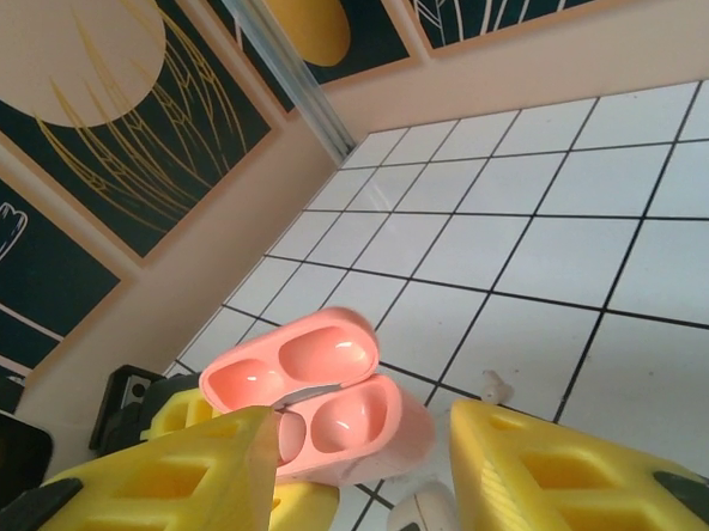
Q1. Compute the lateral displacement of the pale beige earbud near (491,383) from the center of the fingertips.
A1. 106 mm to the right

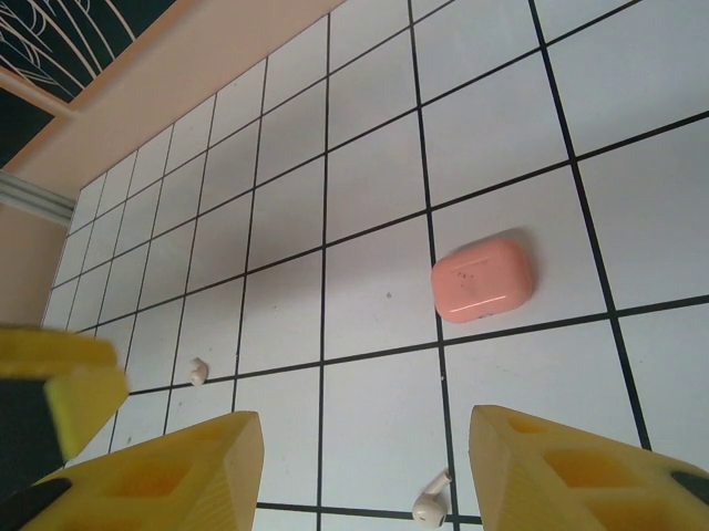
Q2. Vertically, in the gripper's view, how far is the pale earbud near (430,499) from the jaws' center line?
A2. 161 mm down

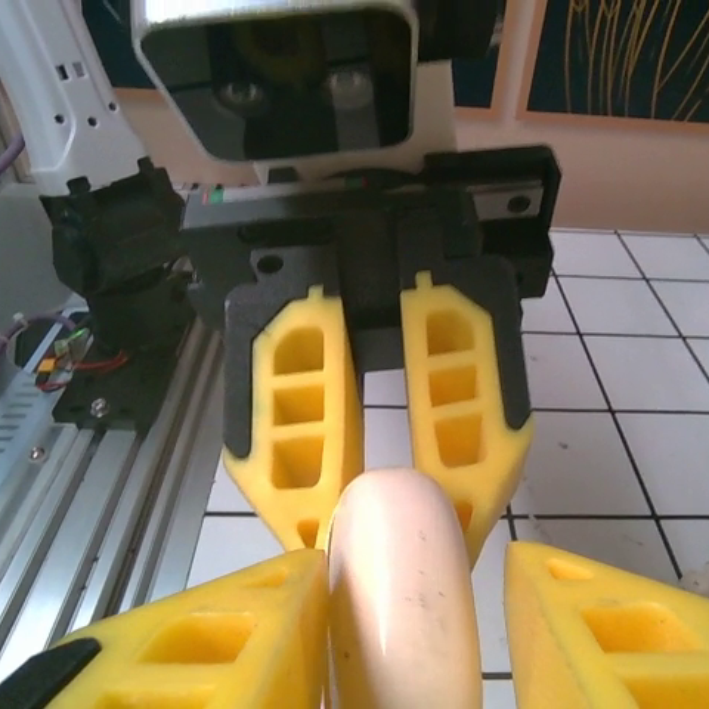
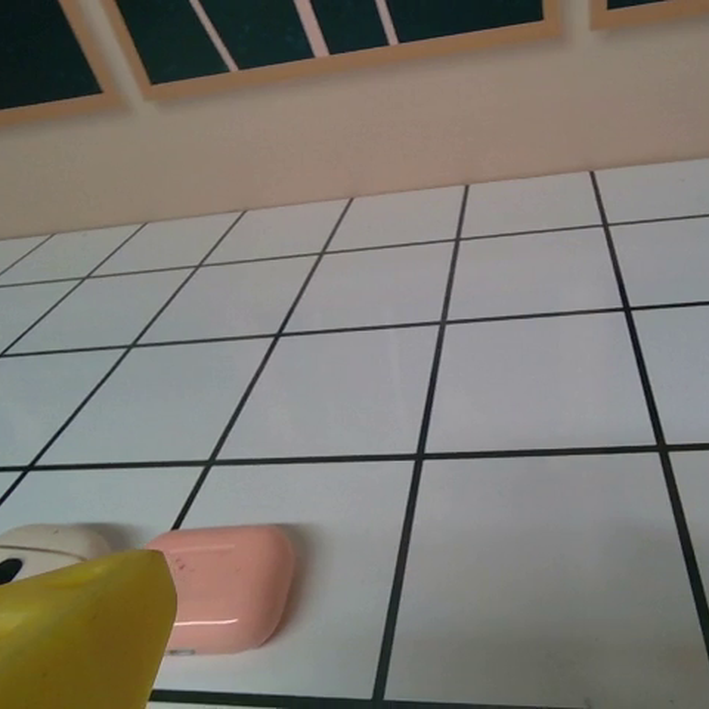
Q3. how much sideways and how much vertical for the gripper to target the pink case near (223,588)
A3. 74 mm to the left; 80 mm down

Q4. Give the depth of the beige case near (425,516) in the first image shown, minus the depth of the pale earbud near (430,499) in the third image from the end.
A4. 69 mm

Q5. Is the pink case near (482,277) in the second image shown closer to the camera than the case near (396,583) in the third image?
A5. No

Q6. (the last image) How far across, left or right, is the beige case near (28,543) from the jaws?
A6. 161 mm to the left

